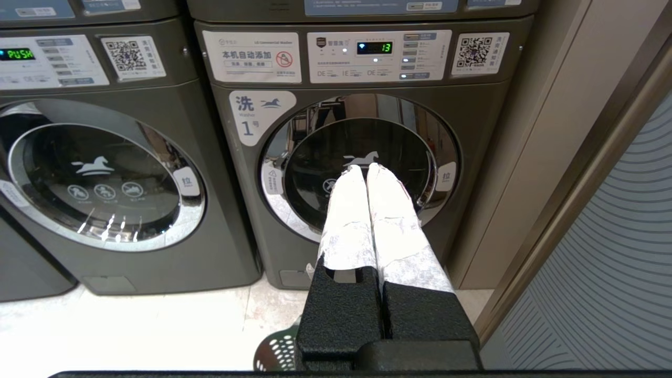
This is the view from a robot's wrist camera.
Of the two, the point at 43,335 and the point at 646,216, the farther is the point at 43,335.
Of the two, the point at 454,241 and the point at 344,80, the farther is the point at 454,241.
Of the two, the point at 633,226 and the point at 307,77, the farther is the point at 307,77.
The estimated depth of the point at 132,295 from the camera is 52.3 inches.
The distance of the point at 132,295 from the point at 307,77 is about 45.5 inches.
